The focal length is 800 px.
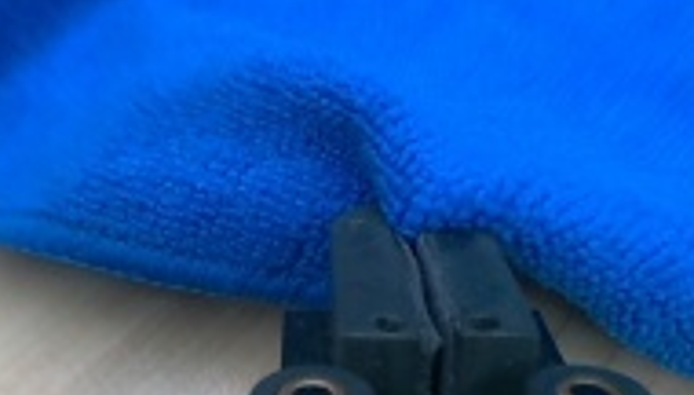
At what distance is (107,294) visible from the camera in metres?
0.137

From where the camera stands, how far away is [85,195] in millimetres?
112

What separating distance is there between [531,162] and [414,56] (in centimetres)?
6.3

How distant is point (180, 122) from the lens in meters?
0.117

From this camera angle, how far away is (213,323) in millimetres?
135

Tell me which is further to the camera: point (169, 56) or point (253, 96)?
point (169, 56)

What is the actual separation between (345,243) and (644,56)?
0.099 meters

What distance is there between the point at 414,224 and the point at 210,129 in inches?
1.35

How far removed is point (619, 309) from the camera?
0.333 ft

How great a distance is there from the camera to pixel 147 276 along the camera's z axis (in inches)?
5.00

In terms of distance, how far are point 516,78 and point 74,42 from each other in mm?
91

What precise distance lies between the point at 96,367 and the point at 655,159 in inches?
4.08

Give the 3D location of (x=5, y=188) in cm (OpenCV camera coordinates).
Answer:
(-5.7, -0.1, 13.1)

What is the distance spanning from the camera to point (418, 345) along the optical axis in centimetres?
7.7

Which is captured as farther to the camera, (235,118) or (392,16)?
(392,16)

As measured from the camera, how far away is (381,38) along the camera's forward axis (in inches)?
6.55

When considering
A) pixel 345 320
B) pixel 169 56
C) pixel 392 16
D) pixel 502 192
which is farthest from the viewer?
pixel 392 16

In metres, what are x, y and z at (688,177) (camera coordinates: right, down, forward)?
(0.058, -0.003, 0.137)

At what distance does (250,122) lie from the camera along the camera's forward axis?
0.375 feet

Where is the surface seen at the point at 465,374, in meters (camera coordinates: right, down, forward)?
(0.012, 0.017, 0.078)

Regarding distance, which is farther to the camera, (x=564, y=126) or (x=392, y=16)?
(x=392, y=16)

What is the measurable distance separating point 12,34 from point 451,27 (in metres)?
0.089

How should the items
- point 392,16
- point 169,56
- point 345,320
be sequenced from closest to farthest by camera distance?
point 345,320, point 169,56, point 392,16
